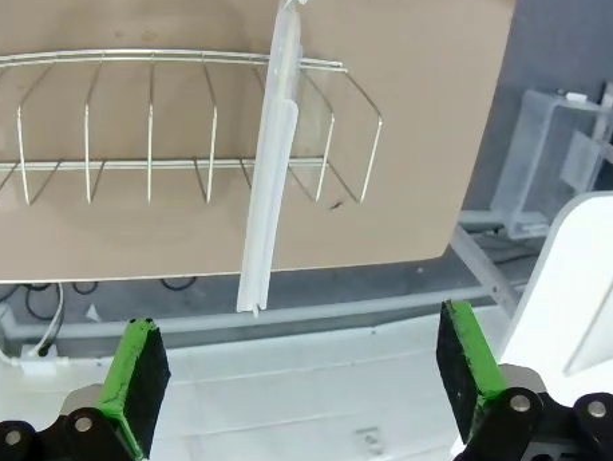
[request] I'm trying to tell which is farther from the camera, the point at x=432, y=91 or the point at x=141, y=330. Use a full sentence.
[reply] Of the point at x=432, y=91 and the point at x=141, y=330, the one with the larger depth is the point at x=432, y=91.
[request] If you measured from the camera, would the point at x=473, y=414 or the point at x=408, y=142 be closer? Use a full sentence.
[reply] Between the point at x=473, y=414 and the point at x=408, y=142, the one that comes first in depth is the point at x=473, y=414.
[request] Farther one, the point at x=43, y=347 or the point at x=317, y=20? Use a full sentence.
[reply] Of the point at x=43, y=347 and the point at x=317, y=20, the one farther from the camera is the point at x=43, y=347.
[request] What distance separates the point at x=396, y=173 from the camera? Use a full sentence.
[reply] The point at x=396, y=173 sits 0.453 m from the camera.
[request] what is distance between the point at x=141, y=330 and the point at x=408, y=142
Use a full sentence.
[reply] The point at x=141, y=330 and the point at x=408, y=142 sit about 0.358 m from each other.
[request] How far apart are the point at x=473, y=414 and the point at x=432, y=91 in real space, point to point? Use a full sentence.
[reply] From the point at x=473, y=414 to the point at x=432, y=91 it is 0.362 m.
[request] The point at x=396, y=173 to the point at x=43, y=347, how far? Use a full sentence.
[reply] The distance of the point at x=396, y=173 from the point at x=43, y=347 is about 1.449 m.
